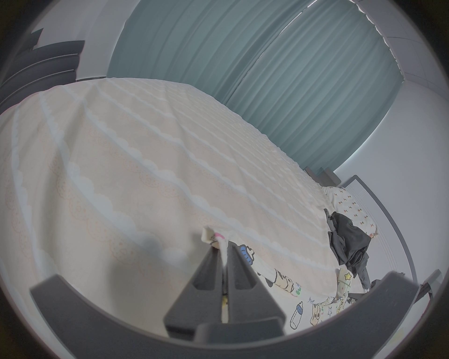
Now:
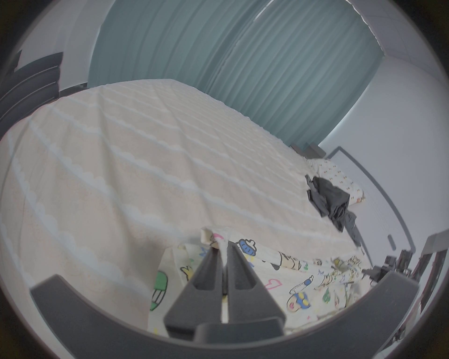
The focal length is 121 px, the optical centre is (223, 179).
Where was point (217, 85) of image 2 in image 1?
[235, 97]
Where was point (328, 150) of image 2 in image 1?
[343, 178]
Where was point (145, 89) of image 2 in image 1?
[154, 88]
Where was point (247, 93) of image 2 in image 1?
[266, 109]
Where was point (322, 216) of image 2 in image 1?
[339, 262]
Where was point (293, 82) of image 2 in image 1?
[315, 103]
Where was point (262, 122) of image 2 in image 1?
[279, 142]
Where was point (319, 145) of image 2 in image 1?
[334, 172]
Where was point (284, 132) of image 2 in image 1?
[300, 154]
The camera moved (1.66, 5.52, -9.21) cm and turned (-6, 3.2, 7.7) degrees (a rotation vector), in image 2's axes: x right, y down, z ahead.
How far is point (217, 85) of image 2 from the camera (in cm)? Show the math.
In image 1: (235, 97)
Lens distortion: too large to triangulate
Depth by eye ≈ 105.2 cm
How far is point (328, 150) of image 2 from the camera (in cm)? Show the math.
In image 1: (343, 178)
Lens distortion: too large to triangulate
Depth by eye ≈ 134.0 cm
